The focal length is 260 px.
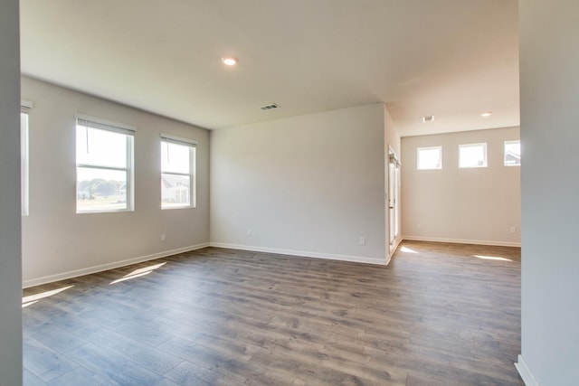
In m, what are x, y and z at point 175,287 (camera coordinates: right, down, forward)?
(-1.45, 1.20, 3.30)

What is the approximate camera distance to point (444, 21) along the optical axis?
2285 mm

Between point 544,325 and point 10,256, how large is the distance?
2.64m

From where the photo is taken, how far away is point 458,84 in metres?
3.63

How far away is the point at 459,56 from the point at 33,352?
187 inches

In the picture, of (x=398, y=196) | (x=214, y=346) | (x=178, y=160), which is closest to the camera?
(x=214, y=346)

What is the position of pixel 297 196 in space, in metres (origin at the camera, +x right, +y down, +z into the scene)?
(0.15, 0.07, 5.10)

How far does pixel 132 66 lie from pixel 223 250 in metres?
3.70

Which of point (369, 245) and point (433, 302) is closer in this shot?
point (433, 302)

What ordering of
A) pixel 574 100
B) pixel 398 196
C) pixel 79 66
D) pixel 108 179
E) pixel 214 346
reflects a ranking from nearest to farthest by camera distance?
pixel 574 100
pixel 214 346
pixel 79 66
pixel 108 179
pixel 398 196

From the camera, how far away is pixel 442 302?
2824mm

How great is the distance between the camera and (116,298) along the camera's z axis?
116 inches

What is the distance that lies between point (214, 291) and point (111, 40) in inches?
114

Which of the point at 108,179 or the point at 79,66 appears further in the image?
the point at 108,179

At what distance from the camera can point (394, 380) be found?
5.37ft

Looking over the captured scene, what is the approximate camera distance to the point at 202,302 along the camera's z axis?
2.86 m

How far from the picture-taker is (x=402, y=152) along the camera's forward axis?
700cm

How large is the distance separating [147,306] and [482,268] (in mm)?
4765

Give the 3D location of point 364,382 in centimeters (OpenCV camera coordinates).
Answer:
(46, 118, 161)

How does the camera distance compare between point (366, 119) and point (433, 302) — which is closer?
point (433, 302)

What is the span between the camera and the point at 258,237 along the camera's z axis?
18.0ft

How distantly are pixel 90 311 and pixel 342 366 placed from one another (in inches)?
98.8

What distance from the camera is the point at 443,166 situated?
6535 mm
